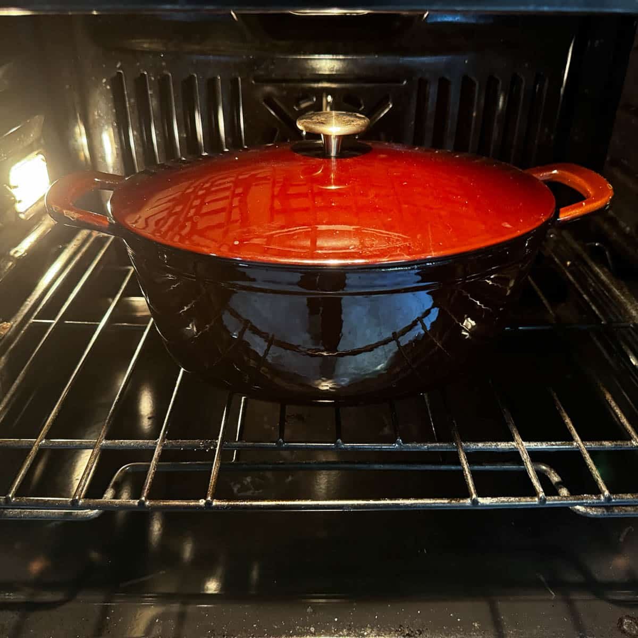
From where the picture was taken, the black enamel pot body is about 56cm away.
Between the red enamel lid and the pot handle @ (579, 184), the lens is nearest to the red enamel lid.
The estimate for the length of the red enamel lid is 28cm.
